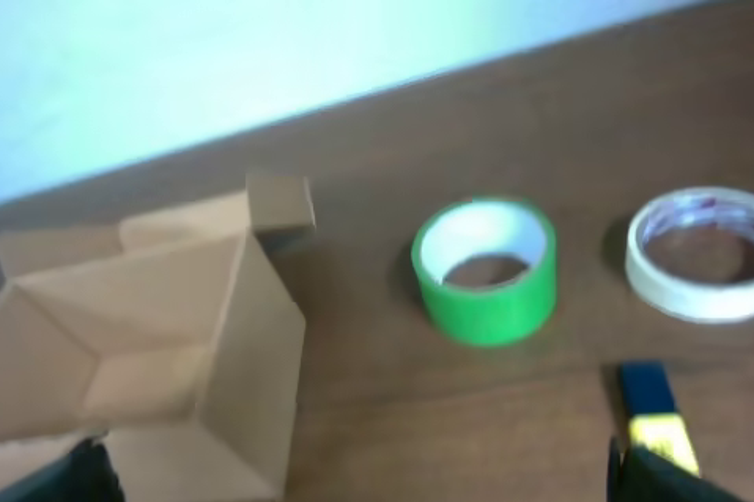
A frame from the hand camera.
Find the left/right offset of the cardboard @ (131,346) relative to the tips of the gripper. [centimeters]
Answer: Left by 19.5 cm.
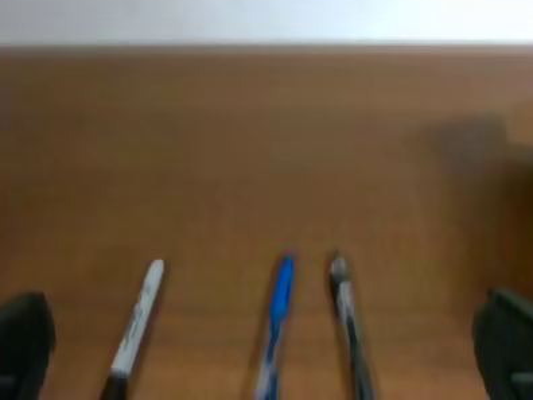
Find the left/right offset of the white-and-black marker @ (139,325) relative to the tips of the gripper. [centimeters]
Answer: Left by 9.0 cm.
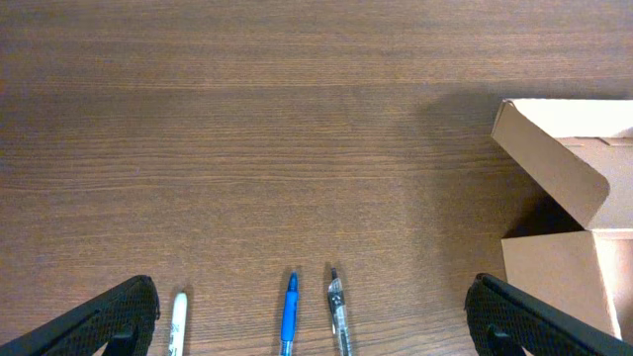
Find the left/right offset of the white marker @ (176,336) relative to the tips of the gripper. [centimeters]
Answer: Left by 12.1 cm.
